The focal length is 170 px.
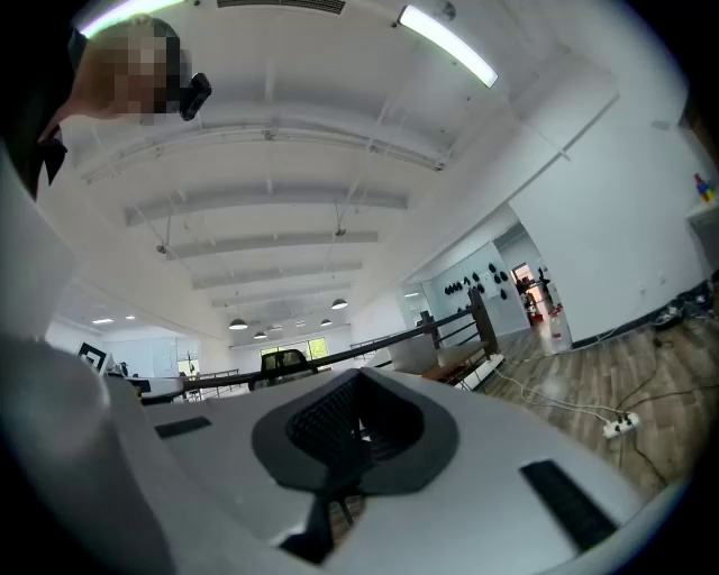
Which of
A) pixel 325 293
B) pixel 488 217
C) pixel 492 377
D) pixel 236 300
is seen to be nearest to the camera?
pixel 492 377

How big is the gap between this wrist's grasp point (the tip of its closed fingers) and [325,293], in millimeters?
7027

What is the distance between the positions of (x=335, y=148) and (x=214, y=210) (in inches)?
86.10

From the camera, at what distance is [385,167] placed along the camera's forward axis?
2.616m

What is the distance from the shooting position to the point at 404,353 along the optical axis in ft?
3.838

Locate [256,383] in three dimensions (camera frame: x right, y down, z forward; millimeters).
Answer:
(-664, 649, 908)

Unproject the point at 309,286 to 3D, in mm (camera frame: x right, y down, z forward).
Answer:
(-1907, 118, 6371)

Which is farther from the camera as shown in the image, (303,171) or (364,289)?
(364,289)

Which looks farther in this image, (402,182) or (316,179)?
(402,182)

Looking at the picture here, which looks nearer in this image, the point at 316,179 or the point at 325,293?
the point at 316,179

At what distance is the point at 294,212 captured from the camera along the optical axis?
314.9 centimetres

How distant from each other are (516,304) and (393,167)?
163.70 inches

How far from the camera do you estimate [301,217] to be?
3.330 metres

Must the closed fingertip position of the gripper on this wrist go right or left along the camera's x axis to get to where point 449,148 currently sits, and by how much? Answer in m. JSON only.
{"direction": "right", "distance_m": 1.489}

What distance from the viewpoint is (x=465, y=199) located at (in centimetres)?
234.5

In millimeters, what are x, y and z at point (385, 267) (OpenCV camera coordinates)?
(771, -460, 4788)

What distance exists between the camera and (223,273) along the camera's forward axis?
4.125 meters

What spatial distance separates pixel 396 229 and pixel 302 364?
149.57 inches

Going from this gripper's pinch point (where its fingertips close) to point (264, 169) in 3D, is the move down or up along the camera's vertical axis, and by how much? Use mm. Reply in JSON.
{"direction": "up", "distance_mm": 1770}

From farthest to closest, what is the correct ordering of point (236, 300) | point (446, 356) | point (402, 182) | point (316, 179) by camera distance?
point (236, 300) → point (402, 182) → point (316, 179) → point (446, 356)

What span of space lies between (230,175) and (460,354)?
3.551m

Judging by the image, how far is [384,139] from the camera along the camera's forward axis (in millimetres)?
1910

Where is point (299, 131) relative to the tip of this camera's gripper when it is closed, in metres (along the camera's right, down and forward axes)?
(-0.725, -1.923, 1.491)

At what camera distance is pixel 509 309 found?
11.112 feet

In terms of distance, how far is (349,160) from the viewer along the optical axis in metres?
2.335

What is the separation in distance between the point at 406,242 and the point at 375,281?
1864 millimetres

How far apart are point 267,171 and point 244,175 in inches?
16.05
